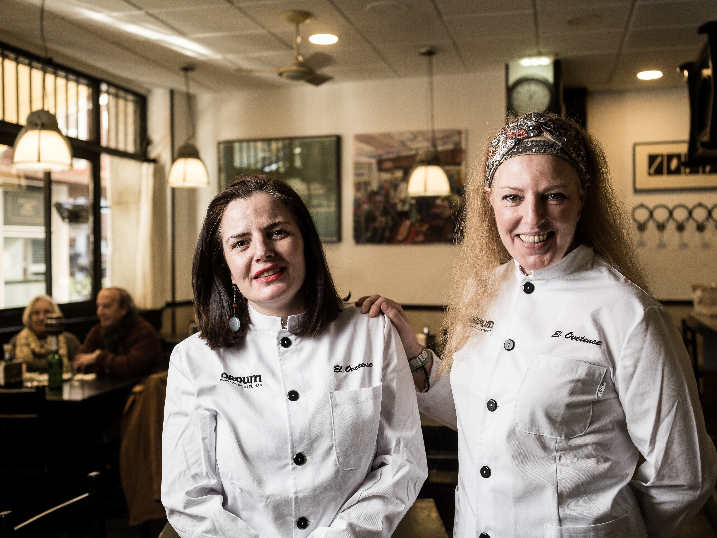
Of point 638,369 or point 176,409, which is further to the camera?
point 176,409

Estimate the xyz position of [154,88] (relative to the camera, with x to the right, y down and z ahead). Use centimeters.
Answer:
(-223, -197, 680)

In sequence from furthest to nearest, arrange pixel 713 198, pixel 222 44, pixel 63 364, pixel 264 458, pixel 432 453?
pixel 713 198 > pixel 222 44 > pixel 63 364 > pixel 432 453 > pixel 264 458

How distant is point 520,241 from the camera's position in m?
1.30

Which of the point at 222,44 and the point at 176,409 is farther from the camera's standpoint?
the point at 222,44

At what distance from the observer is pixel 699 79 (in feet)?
14.4

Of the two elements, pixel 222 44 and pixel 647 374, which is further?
pixel 222 44

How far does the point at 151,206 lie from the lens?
6.60 m

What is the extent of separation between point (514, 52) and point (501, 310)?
4.65 metres

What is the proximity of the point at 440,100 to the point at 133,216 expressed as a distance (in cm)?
343

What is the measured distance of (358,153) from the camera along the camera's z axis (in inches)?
258

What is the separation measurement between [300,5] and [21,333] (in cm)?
298

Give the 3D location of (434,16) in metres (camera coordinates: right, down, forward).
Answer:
(0.55, -1.84, 4.52)

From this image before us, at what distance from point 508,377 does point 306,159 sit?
564cm

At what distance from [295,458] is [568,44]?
4800mm

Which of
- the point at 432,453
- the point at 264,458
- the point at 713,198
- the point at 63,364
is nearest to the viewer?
the point at 264,458

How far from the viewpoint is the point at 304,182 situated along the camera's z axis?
6.71m

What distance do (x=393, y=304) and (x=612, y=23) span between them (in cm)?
401

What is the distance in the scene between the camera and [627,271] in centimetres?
141

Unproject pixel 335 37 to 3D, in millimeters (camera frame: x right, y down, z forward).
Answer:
(-186, -1858, 4973)

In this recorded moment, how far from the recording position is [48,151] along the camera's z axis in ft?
11.9

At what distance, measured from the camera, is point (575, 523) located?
4.04ft

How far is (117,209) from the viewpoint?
6385 mm
